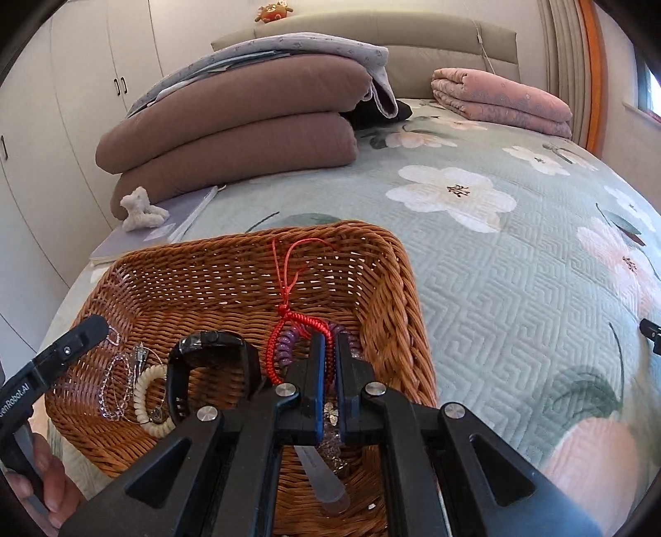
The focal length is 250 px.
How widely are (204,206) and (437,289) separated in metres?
0.39

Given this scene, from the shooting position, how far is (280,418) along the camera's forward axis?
6.9cm

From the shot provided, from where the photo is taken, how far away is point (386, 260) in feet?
0.49

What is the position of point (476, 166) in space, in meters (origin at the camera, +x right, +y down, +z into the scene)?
(0.276, -0.204, 0.386)

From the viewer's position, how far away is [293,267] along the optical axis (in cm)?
18.7

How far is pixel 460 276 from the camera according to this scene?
0.21 m

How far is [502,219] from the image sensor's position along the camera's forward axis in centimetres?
26.1

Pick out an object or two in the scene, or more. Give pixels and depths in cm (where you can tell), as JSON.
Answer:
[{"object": "red cord bracelet", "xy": [285, 326]}, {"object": "purple coil band", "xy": [285, 349]}, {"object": "black watch", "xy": [215, 351], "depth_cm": 12.7}, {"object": "metal nail file", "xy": [318, 476], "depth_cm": 10.6}]

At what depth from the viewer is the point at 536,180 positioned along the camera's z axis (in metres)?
0.34

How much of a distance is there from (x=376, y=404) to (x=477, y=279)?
18.0cm

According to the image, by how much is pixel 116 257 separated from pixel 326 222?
0.37m

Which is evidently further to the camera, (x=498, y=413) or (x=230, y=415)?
(x=498, y=413)

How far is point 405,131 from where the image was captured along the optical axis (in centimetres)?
59.0

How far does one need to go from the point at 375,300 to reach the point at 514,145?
71.5 centimetres

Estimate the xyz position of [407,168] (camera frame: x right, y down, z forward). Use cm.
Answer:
(13.5, -18.4, 39.7)

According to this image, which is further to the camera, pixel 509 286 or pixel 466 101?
pixel 466 101

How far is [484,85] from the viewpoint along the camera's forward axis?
62.3cm

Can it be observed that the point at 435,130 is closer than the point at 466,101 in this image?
Yes
